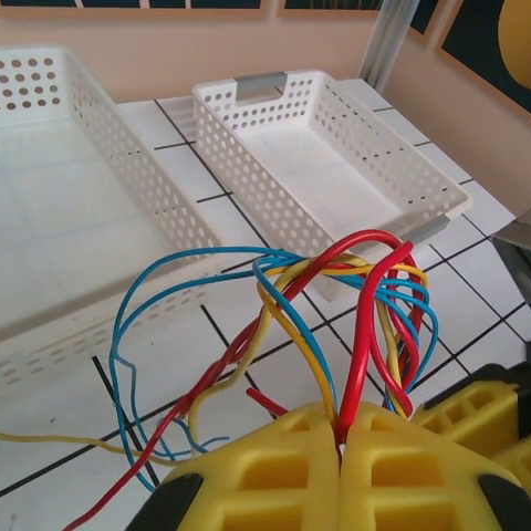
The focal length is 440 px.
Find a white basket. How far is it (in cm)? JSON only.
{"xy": [321, 172], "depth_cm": 59.4}
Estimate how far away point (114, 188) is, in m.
0.47
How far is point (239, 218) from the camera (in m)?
0.50
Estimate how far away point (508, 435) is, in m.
0.17
